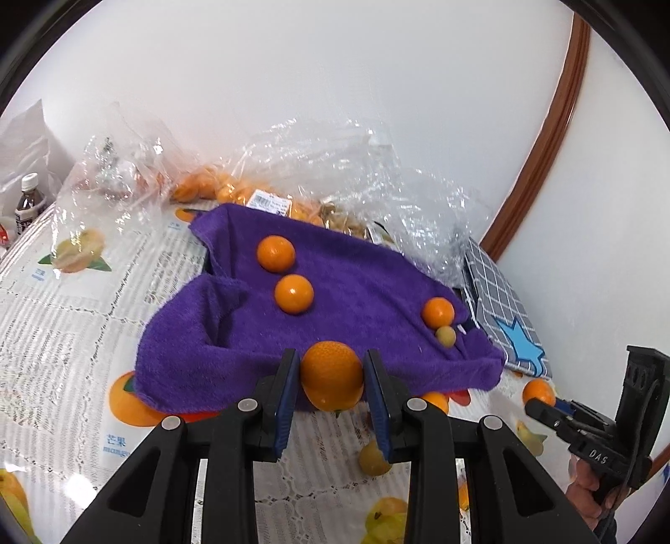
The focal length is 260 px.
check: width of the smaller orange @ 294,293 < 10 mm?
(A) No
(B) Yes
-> A
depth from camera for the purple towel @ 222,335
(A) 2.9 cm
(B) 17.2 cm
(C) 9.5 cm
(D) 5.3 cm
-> B
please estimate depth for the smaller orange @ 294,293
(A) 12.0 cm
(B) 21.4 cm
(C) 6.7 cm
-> B
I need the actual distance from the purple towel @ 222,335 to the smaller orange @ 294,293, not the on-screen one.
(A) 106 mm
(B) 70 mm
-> B
